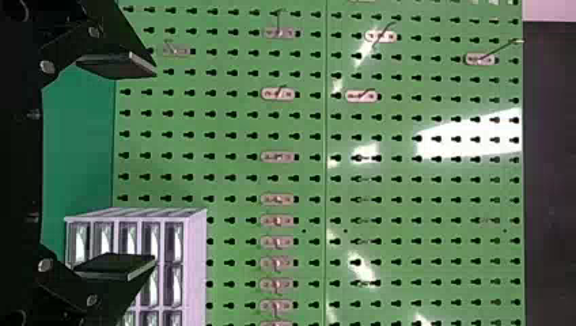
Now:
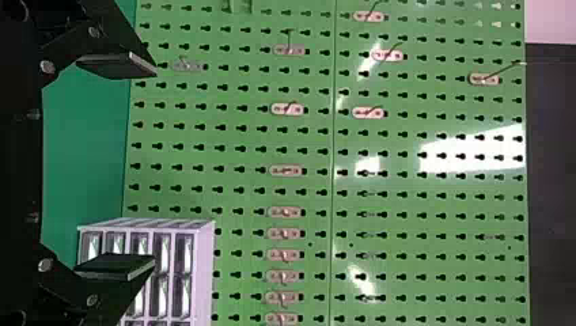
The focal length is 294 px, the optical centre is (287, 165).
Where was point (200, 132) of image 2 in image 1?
[189, 119]
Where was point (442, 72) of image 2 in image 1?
[437, 53]
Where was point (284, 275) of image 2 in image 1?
[278, 262]
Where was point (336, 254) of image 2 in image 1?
[330, 240]
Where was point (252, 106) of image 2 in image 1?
[241, 91]
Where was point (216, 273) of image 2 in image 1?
[209, 262]
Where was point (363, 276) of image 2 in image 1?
[358, 262]
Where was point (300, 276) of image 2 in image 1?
[295, 263]
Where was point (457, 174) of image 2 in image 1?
[452, 157]
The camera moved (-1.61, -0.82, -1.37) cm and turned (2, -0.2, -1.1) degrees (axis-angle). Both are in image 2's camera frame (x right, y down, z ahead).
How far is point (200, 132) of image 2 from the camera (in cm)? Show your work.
Match in image 1: (189, 119)
Lens distortion: small
Corrected for the turn = (189, 119) rotated by (-2, 0.2, 1.1) degrees = (191, 128)
Shift in x = 191 - 200 = -9 px, too small to triangulate
Depth ≈ 71.1 cm
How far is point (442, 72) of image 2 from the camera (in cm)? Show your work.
Match in image 1: (437, 53)
Lens distortion: small
Corrected for the turn = (437, 53) rotated by (-2, 0.2, 1.1) degrees = (438, 67)
Shift in y = 67 - 72 = -5 px, too small to triangulate
Depth ≈ 74.3 cm
